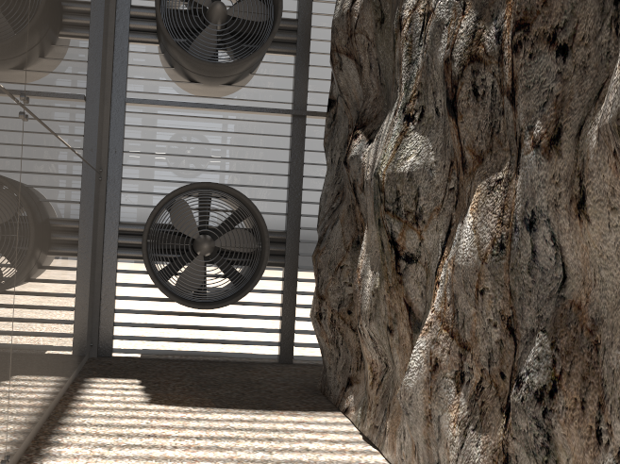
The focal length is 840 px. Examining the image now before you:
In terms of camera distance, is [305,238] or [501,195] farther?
[305,238]

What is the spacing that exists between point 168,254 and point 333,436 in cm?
491

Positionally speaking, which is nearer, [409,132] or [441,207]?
[441,207]

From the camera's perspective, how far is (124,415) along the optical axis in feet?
25.8

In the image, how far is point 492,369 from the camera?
496 cm

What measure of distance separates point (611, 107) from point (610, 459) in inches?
58.6

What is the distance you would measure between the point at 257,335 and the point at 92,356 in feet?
7.65

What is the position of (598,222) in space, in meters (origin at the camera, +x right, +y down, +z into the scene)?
(1.26, -0.04, 3.72)

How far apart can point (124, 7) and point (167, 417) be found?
626cm

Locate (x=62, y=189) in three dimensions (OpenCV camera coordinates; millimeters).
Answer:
(-2263, -394, 7557)

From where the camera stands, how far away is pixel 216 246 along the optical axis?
37.6 feet

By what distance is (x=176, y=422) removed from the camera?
7.73 meters

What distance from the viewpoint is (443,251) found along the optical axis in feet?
19.4

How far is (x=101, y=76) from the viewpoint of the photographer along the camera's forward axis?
423 inches

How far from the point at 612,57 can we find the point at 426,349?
2.43m

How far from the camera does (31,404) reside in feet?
20.9

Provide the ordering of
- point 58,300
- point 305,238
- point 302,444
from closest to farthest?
point 302,444
point 58,300
point 305,238

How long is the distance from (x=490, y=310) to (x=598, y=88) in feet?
5.07

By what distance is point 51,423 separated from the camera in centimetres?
732

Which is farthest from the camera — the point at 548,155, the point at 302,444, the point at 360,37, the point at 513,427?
the point at 360,37

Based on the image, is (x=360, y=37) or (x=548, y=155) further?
(x=360, y=37)

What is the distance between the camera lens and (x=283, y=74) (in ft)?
39.7

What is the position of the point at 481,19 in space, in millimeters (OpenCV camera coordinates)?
(1084, -1347, 5394)
